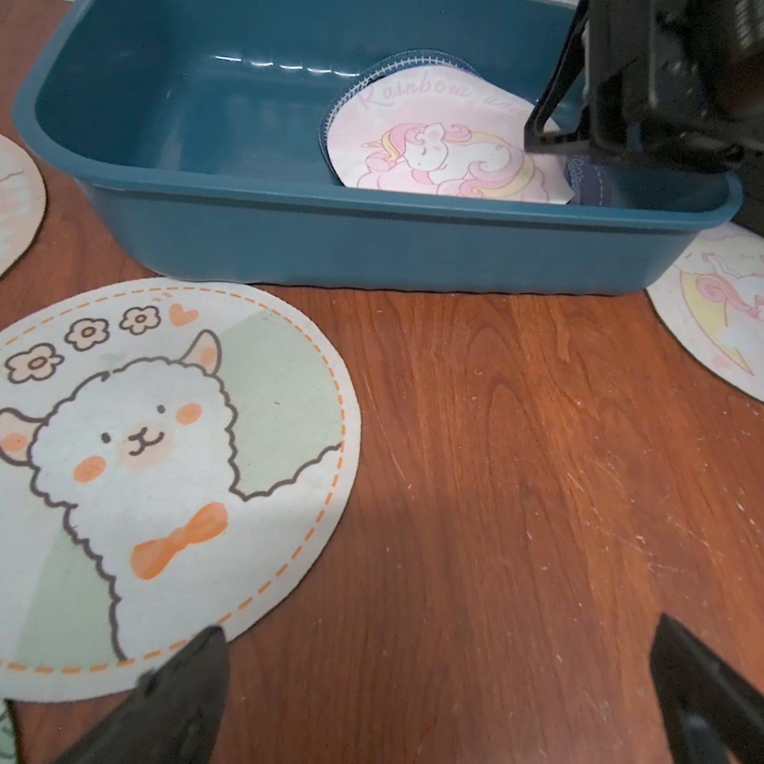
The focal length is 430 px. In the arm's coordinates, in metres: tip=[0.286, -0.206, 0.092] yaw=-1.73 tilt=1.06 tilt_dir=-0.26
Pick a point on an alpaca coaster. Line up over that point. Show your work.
Alpaca coaster: at (107, 463)
Going straight down, the gripper lands at: (407, 660)
Offset right in the picture ≈ -0.127 m
Offset up in the picture ≈ 0.065 m
Picture right, in the arm's axes = (cos(yaw), sin(yaw)) = (cos(-1.73), sin(-1.73)) = (-0.159, -0.987)
Picture up, in the arm's axes = (-sin(yaw), cos(yaw)) = (0.987, -0.159)
Move = offset right × picture right + offset up × picture up = -0.127 × (-0.159, -0.987) + 0.065 × (0.987, -0.159) = (0.084, 0.115) m
Goal = tip + move = (0.286, -0.206) + (0.084, 0.115) = (0.370, -0.091) m
Length of the move = √(0.084² + 0.115²) = 0.142 m
Lined up to begin with (within 0.02 m)? 0.142 ≥ 0.02, so no
